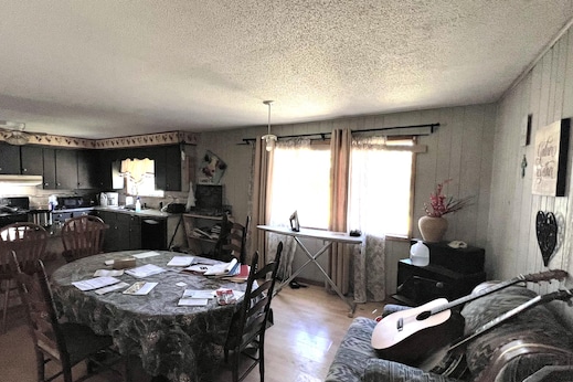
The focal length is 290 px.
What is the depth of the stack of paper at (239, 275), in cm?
227.3
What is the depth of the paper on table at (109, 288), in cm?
201.6
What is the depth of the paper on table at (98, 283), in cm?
208.8
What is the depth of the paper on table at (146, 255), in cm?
291.0
